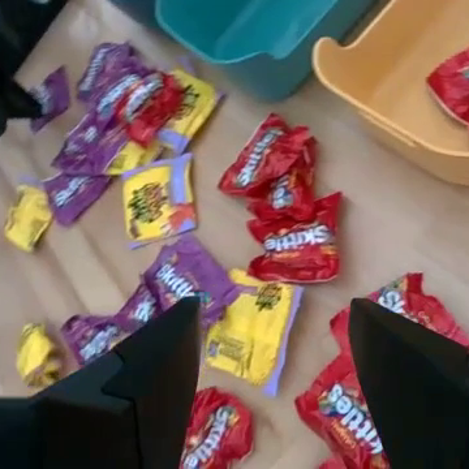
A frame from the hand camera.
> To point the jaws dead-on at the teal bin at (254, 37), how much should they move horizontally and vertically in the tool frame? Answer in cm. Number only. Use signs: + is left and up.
[-0.8, 9.5]
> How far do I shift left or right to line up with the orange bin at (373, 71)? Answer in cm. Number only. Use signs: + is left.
-9.3
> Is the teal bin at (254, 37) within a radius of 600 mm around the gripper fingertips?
Yes.
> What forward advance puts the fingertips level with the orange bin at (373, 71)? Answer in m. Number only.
0.245
